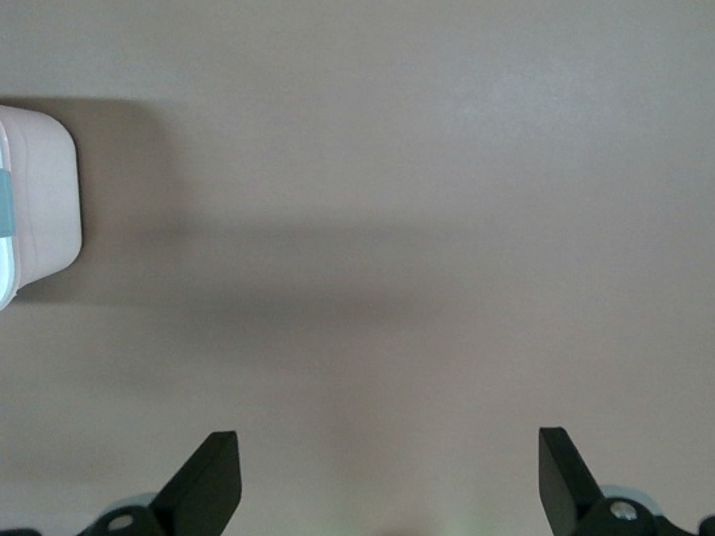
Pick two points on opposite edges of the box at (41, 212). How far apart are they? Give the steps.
Real size ≈ 18.5 cm
Opposite edges: (41, 113), (41, 277)
Size in the image = 277 - 113 = 164 px
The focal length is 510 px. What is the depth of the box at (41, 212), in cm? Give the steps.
Depth = focal length · real size / size in the image = 510 · 18.5 / 164 = 57.5 cm
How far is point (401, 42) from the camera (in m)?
0.577
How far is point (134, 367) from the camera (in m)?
0.677
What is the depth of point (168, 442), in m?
0.697
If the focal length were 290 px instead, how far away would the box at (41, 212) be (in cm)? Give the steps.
Depth = focal length · real size / size in the image = 290 · 18.5 / 164 = 32.7 cm
